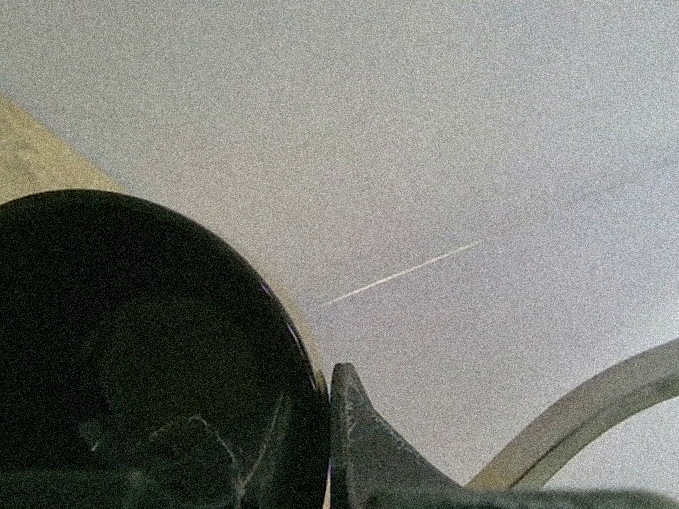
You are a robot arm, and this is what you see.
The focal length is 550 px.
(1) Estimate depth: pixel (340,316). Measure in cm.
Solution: 93.3
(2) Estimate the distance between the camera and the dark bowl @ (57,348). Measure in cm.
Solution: 15.5
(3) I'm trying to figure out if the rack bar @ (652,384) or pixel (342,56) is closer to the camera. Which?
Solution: rack bar @ (652,384)
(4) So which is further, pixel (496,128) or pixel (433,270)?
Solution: pixel (433,270)
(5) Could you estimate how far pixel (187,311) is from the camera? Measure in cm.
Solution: 16.4
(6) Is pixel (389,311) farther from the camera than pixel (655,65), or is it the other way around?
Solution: pixel (389,311)
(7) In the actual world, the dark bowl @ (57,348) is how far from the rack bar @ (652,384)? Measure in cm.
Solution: 18.7
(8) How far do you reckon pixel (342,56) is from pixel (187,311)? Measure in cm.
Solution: 33.9
